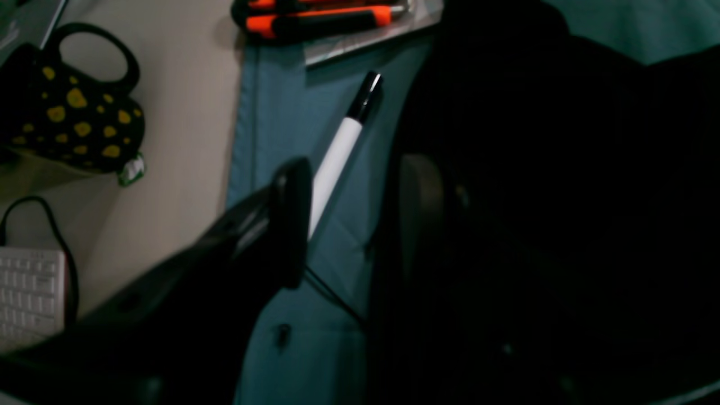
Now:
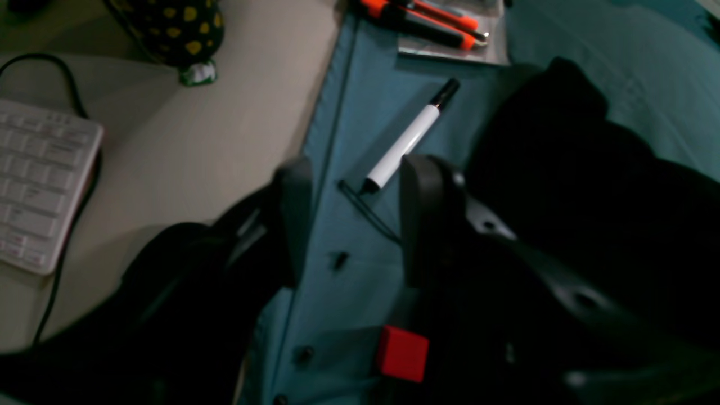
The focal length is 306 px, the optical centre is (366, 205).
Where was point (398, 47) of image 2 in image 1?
[305, 60]
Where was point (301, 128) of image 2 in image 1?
[223, 194]
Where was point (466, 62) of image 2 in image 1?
[387, 41]
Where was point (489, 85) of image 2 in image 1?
[422, 57]
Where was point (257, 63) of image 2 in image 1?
[175, 140]
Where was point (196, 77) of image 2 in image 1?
[130, 175]
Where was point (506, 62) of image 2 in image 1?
[440, 15]
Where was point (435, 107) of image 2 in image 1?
[352, 118]
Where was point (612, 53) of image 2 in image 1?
out of view
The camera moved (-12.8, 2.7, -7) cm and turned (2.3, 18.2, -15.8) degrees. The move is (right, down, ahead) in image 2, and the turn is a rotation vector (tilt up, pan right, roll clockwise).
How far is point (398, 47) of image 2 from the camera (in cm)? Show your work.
Same point in image 1: (305, 60)
Lens distortion: small
Corrected for the turn = (305, 60) rotated by (-2.3, -18.2, 15.8) degrees = (243, 35)
Shift in x = 243 - 398 = -155 px
Pixels from centre = 243 - 366 = -123 px
Depth = (focal length * move right - pixels from centre * move ahead) / shift = (306 * (-12.8) - (-123) * (-7)) / (-155) = (-3916.8 - 861) / (-155) = -4777.8 / (-155) = 30.8 cm
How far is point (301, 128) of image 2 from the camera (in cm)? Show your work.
Same point in image 1: (223, 194)
Lens distortion: small
Corrected for the turn = (223, 194) rotated by (-2.3, -18.2, 15.8) degrees = (90, 142)
Shift in x = 90 - 301 = -211 px
Pixels from centre = 90 - 366 = -276 px
Depth = (focal length * move right - pixels from centre * move ahead) / shift = (306 * (-12.8) - (-276) * (-7)) / (-211) = (-3916.8 - 1932) / (-211) = -5848.8 / (-211) = 27.7 cm
